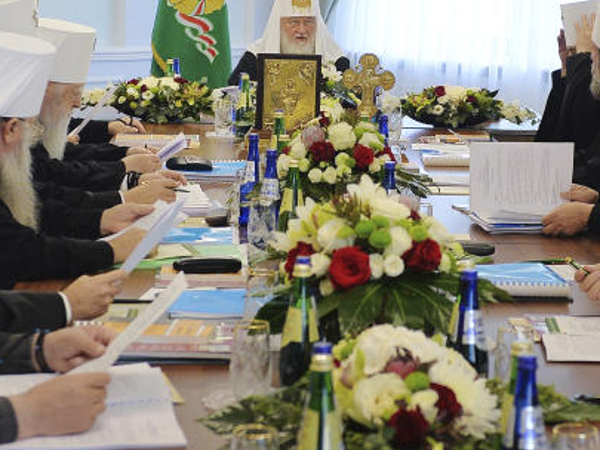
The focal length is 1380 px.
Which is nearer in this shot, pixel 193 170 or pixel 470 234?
pixel 470 234

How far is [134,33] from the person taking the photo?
31.4 feet

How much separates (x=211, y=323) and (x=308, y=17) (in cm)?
475

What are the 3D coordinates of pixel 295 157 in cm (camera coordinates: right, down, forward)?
(-1, -19, 393)

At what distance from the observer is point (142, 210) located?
179 inches

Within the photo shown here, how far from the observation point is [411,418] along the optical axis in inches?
73.1

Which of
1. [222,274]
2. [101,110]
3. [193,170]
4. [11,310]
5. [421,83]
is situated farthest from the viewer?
[421,83]

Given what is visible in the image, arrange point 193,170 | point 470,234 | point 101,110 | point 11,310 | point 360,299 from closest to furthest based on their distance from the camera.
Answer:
point 360,299 → point 11,310 → point 470,234 → point 193,170 → point 101,110

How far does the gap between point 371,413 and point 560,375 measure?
943 millimetres

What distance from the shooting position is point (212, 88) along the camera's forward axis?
30.7ft

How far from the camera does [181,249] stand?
12.7ft

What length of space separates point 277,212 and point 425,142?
119 inches

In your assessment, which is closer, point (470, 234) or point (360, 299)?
point (360, 299)

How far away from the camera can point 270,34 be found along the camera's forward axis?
7.98 m

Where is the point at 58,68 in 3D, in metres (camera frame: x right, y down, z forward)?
(-0.87, -0.57, 5.05)

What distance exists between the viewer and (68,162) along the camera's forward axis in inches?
222

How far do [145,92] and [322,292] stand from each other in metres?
4.92

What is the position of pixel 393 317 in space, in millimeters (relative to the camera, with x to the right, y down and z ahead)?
(158, 157, 2332)

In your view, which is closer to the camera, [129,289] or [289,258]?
[289,258]

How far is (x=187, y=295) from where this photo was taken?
3280 mm

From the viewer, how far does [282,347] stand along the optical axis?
237 centimetres

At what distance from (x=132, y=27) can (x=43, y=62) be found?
591 cm

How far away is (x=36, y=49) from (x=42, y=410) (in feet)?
5.02
